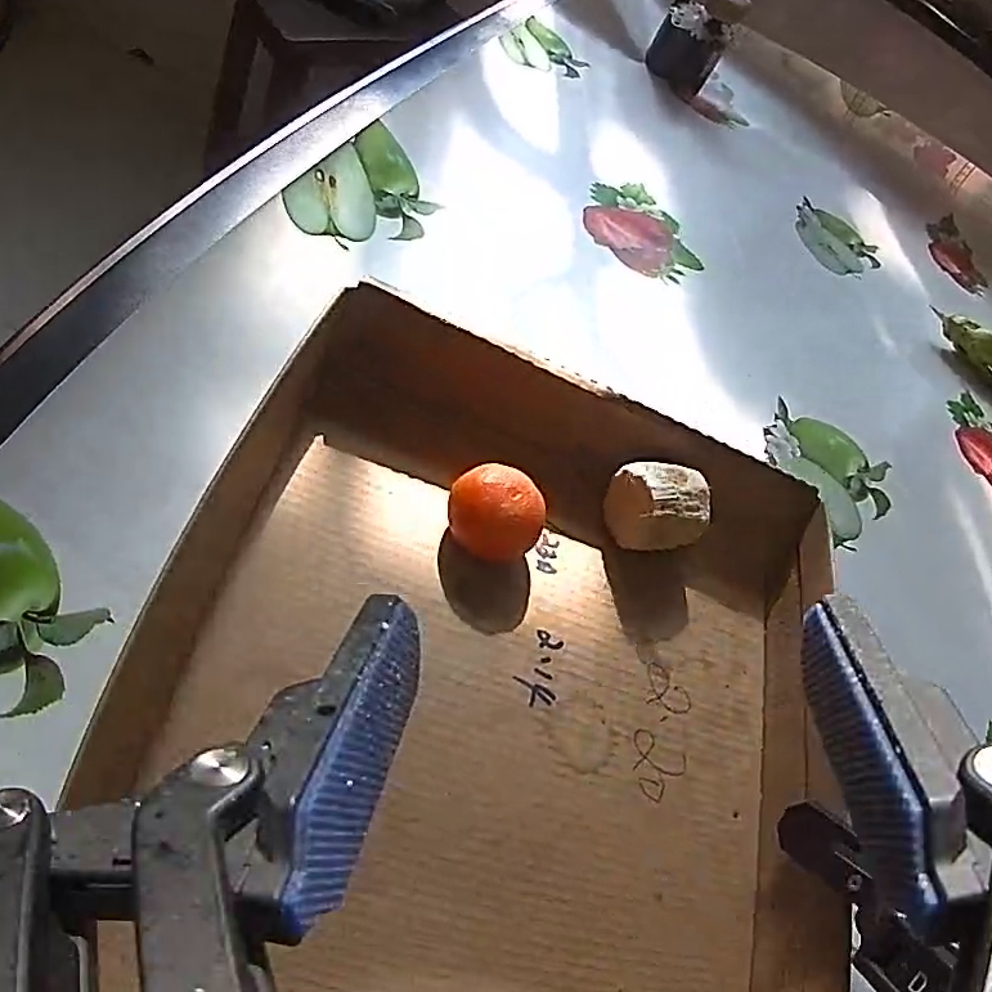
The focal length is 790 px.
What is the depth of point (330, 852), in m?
0.073
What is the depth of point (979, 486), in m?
0.443
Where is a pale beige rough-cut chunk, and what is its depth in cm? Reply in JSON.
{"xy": [656, 505], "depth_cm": 27.2}
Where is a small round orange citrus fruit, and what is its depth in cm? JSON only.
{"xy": [496, 511], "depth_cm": 24.7}
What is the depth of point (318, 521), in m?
0.242
